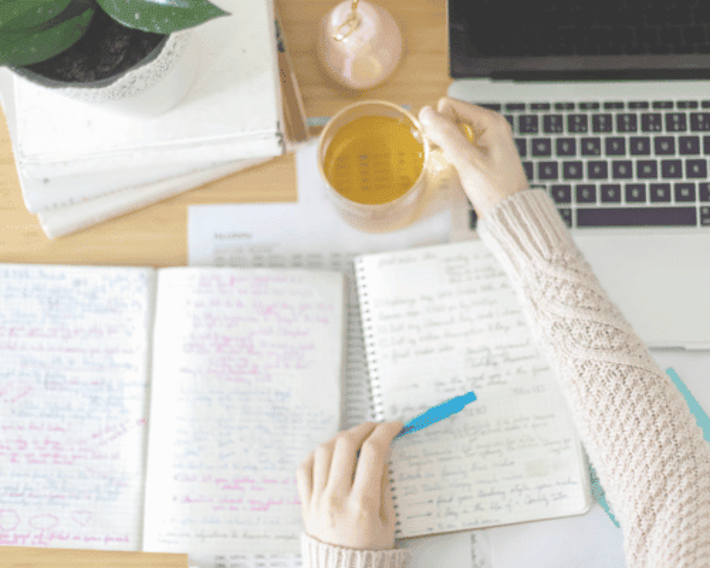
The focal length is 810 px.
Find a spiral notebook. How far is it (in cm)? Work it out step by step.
Location: (460, 355)
Edges: (406, 250), (517, 520)
Span in pixels = √((517 − 406)² + (520 − 250)²) = 292 px
Physical span ≈ 21.7 cm
Depth = focal length × physical span ÷ span in pixels = 810 × 21.7 ÷ 292 = 60.2 cm
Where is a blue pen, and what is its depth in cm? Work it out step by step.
Location: (435, 415)
Edges: (355, 456), (474, 395)
Span in pixels = √((474 − 355)² + (456 − 395)²) = 134 px
Physical span ≈ 9.6 cm
Depth = focal length × physical span ÷ span in pixels = 810 × 9.6 ÷ 134 = 58.0 cm
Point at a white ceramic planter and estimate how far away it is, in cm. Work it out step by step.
Location: (138, 80)
Edges: (16, 74), (198, 68)
Span in pixels = √((198 − 16)² + (74 − 68)²) = 182 px
Physical span ≈ 11.0 cm
Depth = focal length × physical span ÷ span in pixels = 810 × 11.0 ÷ 182 = 49.0 cm
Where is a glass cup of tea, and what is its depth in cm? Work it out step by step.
Location: (378, 165)
Edges: (347, 107), (409, 223)
Span in pixels = √((409 − 347)² + (223 − 107)²) = 132 px
Physical span ≈ 9.6 cm
Depth = focal length × physical span ÷ span in pixels = 810 × 9.6 ÷ 132 = 58.9 cm
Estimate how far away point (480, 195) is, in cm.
56.2
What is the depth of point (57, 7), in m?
0.456
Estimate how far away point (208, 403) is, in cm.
60.7
